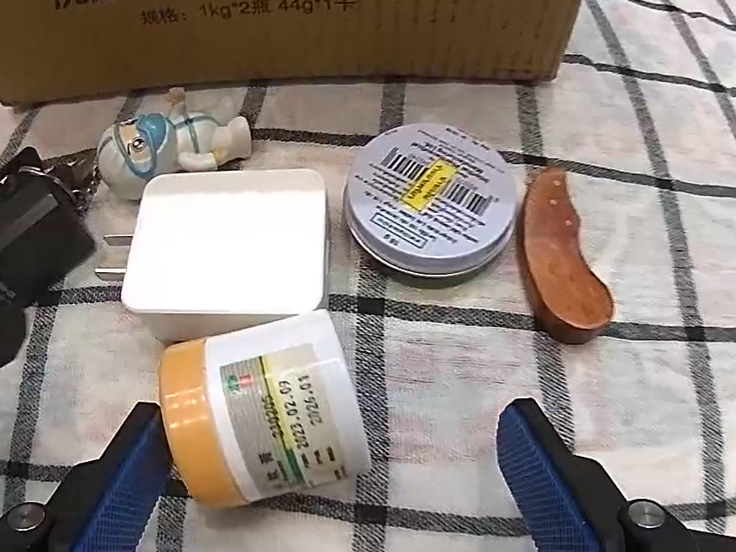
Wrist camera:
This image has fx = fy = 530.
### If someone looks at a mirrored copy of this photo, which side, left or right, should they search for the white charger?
right

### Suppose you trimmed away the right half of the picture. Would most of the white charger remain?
yes

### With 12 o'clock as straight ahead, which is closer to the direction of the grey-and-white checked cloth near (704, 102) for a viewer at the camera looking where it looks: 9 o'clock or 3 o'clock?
3 o'clock

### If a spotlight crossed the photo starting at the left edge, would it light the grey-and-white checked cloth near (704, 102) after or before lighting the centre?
after

